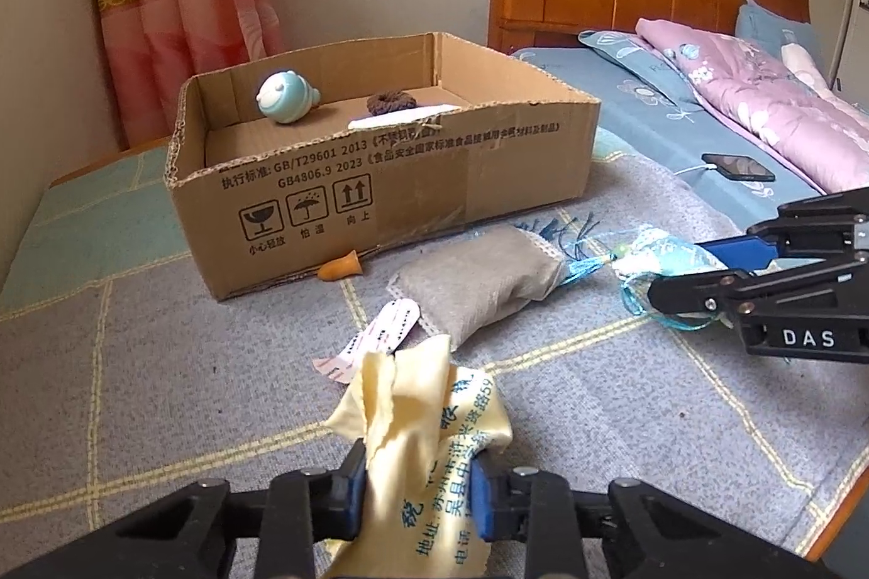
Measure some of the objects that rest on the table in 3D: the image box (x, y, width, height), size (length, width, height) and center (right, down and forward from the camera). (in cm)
gray drawstring pouch: [389, 226, 179, 124], [8.8, 5.3, 2.2], [2.8, -0.7, 24.0] cm

